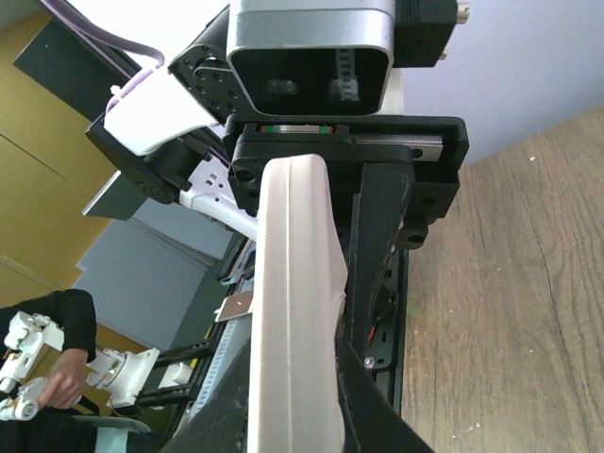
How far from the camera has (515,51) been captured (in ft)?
1.788

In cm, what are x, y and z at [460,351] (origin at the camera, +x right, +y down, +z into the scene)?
(18.9, 14.8, 43.2)

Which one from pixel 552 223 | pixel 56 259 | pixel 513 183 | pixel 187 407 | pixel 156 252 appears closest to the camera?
pixel 552 223

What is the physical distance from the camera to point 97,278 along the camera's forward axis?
3.073 metres

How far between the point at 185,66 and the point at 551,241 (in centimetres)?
43.9

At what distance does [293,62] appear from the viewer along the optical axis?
0.345ft

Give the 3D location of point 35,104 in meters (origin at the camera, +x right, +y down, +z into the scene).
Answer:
(-2.283, -1.053, 3.140)

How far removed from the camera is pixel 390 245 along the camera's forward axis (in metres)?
0.132

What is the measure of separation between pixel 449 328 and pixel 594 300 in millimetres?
153

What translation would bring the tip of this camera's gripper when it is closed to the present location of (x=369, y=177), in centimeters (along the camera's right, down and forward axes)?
(2.4, -5.3, 4.2)

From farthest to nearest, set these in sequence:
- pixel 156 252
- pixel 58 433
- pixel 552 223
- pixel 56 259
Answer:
1. pixel 156 252
2. pixel 56 259
3. pixel 58 433
4. pixel 552 223

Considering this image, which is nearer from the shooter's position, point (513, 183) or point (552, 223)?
point (552, 223)

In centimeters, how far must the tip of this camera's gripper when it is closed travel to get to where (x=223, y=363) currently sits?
75.7

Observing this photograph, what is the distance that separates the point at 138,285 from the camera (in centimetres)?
323.8

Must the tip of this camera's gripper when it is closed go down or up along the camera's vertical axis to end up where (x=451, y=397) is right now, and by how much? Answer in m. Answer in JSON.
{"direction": "down", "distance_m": 0.155}

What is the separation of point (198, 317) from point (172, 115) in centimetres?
297.9

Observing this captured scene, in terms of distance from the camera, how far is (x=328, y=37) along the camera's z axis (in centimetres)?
9.5

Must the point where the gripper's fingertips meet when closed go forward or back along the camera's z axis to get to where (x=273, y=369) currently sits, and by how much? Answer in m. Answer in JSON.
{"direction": "back", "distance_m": 0.033}

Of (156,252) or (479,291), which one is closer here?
(479,291)

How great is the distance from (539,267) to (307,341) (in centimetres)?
45.7

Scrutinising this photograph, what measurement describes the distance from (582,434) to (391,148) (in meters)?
0.333

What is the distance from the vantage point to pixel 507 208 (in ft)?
1.679

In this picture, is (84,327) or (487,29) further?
(84,327)

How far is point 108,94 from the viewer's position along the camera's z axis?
0.840m

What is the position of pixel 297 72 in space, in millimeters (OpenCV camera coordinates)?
(-1, -46, 110)

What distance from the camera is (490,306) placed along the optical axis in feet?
1.442

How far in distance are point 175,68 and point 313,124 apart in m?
0.161
